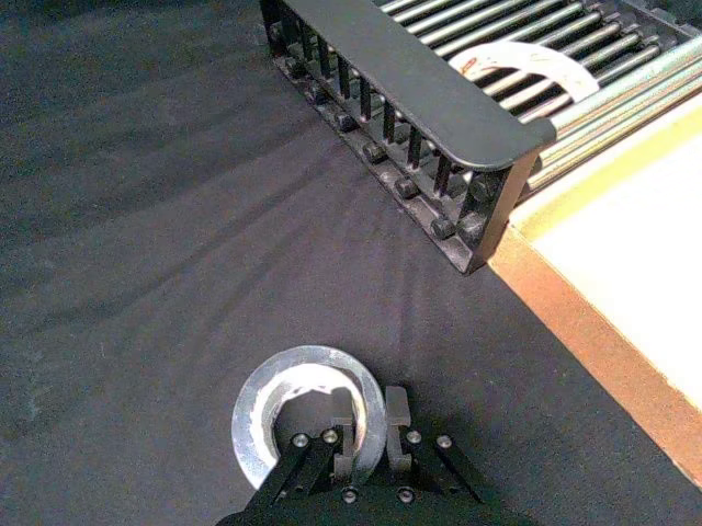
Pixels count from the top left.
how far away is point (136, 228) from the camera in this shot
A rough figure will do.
10 inches
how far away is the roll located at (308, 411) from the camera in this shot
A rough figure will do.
7 inches
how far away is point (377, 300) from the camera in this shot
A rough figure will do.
8 inches
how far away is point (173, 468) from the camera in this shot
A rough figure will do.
7 inches
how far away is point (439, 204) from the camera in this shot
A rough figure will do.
8 inches
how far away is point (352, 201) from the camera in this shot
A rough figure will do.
10 inches
